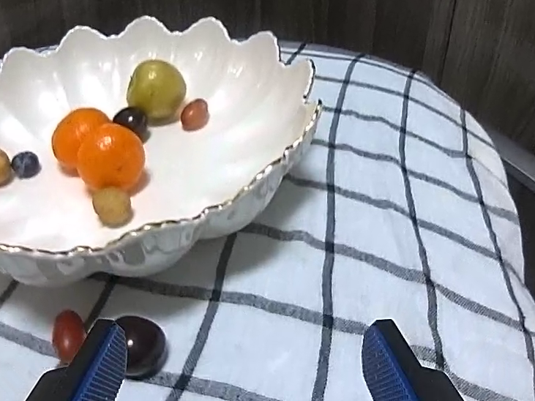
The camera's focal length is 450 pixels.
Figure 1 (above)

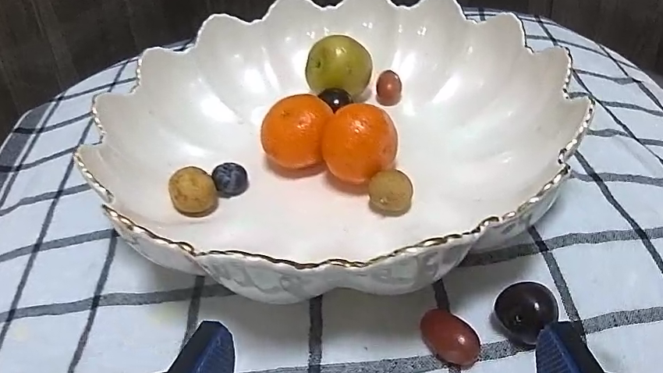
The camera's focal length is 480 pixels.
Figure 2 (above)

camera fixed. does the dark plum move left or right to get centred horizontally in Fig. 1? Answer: right
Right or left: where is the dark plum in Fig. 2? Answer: right
